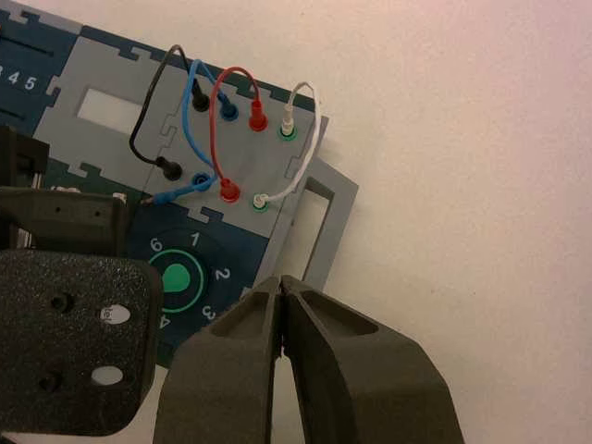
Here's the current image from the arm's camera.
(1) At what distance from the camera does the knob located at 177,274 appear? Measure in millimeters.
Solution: around 251 millimeters
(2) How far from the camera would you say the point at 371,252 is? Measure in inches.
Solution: around 14.4 inches
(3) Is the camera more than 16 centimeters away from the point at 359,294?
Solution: yes
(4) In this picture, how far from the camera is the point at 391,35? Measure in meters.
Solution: around 0.393 meters
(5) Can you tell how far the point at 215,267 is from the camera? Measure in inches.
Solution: around 10.8 inches
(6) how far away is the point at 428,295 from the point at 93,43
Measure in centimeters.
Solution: around 35.1 centimeters
